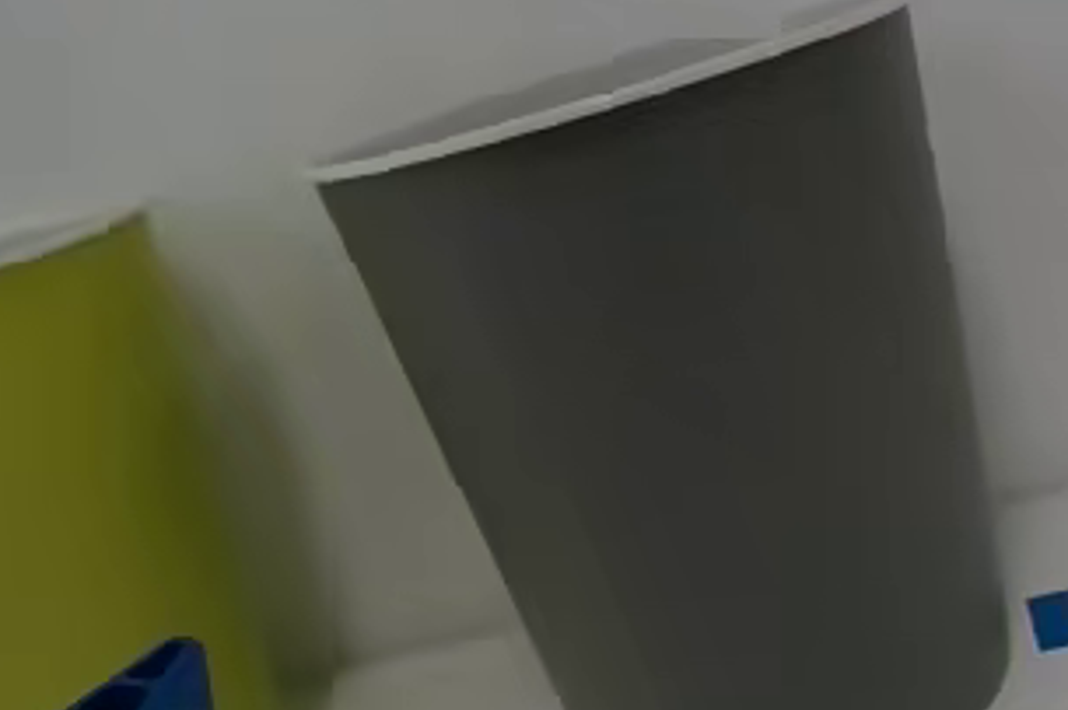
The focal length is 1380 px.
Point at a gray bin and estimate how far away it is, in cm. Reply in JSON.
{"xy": [684, 410], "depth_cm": 38.1}
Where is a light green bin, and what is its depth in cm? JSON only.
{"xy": [43, 508], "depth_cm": 44.1}
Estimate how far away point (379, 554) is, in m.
0.610
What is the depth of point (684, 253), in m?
0.366
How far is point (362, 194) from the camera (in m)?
0.382
